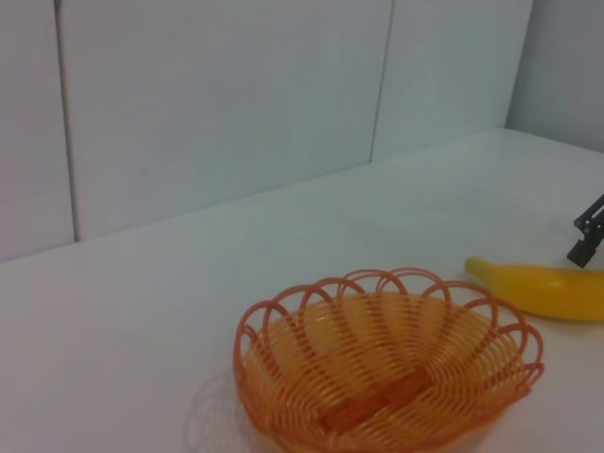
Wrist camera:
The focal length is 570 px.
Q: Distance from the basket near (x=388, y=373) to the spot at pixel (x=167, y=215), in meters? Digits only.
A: 0.272
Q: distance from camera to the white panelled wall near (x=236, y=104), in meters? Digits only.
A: 0.521
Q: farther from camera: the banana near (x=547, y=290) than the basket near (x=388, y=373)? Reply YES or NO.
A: YES
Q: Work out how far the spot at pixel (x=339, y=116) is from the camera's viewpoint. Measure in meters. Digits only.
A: 0.632
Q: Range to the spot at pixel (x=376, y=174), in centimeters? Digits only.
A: 67.7
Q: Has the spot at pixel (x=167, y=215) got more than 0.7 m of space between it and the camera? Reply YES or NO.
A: NO
